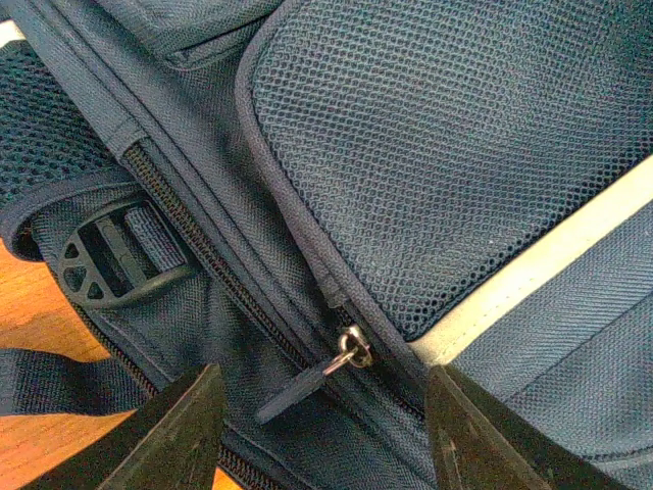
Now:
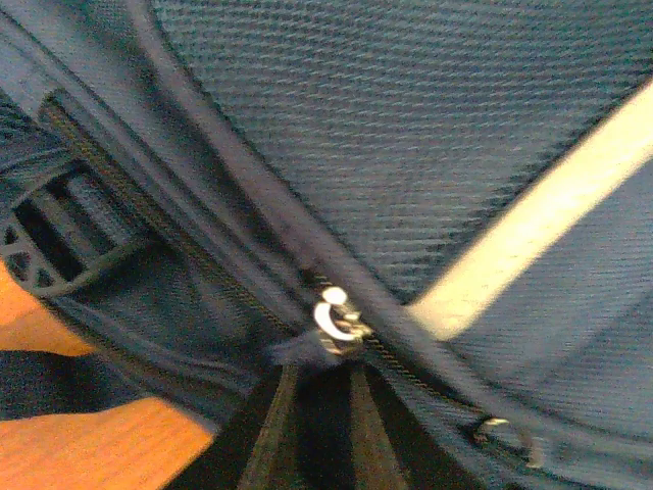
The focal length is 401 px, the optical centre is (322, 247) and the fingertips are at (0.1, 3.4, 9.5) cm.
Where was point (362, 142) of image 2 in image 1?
[389, 222]
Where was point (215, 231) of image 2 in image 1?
[258, 270]
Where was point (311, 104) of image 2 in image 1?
[357, 191]
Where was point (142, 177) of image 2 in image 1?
[203, 219]
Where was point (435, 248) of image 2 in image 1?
[431, 303]
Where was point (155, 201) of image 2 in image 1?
[210, 239]
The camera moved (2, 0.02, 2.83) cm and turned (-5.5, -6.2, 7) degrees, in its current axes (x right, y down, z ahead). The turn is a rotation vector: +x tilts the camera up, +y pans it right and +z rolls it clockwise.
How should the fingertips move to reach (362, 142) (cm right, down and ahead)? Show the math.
Match in image 1: (389, 222)
Lens distortion: small
With the camera's turn undone = (389, 222) rotated by (5.5, 6.2, -7) degrees = (429, 171)
Shift in x = 429 - 362 = 67 px
Pixels from centre = 429 - 322 = 107 px
Depth = (focal length × move right - pixels from centre × move ahead) / shift = (401 × 2 - 107 × 2.83) / 67 = (802 - 302.81) / 67 = 499.19 / 67 = 7.5 cm
Right of the camera = (x - centre x) × depth / focal length = (362 - 322) × 7.5 / 401 = 0.7 cm
Down from the camera = (y - centre y) × depth / focal length = (142 - 247) × 7.5 / 401 = -2.0 cm
From the fingertips = (right, down, depth) - fingertips = (0.7, -2.0, 7.5) - (0.1, 3.4, 9.5) = (0.6, -5.4, -2.0) cm
Between the fingers? no
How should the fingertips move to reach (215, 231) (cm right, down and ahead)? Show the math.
Match in image 1: (258, 270)
Lens distortion: small
With the camera's turn undone = (258, 270) rotated by (5.5, 6.2, -7) degrees = (303, 236)
Shift in x = 303 - 215 = 88 px
Pixels from centre = 303 - 322 = -19 px
Depth = (focal length × move right - pixels from centre × move ahead) / shift = (401 × 2 - (-19) × 2.83) / 88 = (802 - (-53.77)) / 88 = 855.77 / 88 = 9.7 cm
Right of the camera = (x - centre x) × depth / focal length = (215 - 322) × 9.7 / 401 = -2.6 cm
Down from the camera = (y - centre y) × depth / focal length = (231 - 247) × 9.7 / 401 = -0.4 cm
From the fingertips = (right, down, depth) - fingertips = (-2.6, -0.4, 9.7) - (0.1, 3.4, 9.5) = (-2.7, -3.8, 0.2) cm
Between the fingers? no
